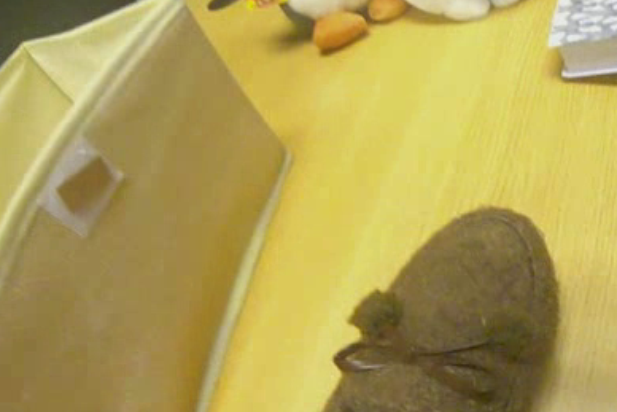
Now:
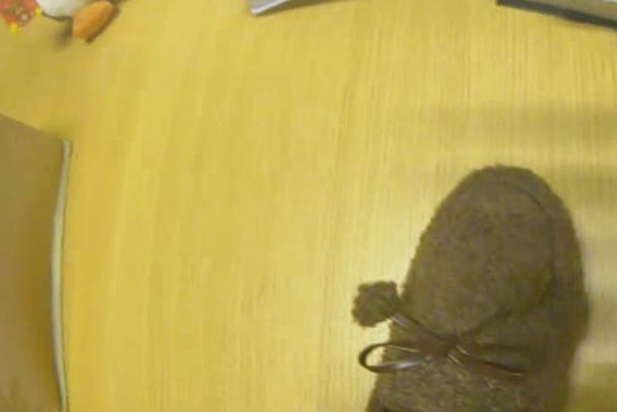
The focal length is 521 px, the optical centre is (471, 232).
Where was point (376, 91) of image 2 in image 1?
out of view
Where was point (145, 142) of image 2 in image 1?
[407, 179]
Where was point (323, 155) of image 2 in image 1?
out of view
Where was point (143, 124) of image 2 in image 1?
[406, 159]
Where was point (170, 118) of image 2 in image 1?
[448, 161]
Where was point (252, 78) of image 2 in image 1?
[564, 142]
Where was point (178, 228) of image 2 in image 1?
hidden
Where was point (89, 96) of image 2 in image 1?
[322, 112]
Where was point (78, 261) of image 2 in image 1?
[267, 294]
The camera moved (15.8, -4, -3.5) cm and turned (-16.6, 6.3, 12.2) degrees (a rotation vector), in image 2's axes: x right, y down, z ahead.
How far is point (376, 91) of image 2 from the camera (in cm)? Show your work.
Same point in image 1: out of view, so can't triangulate
Depth ≈ 31.8 cm
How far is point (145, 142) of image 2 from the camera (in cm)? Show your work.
Same point in image 1: (407, 179)
Lens distortion: too large to triangulate
Depth ≈ 34.5 cm
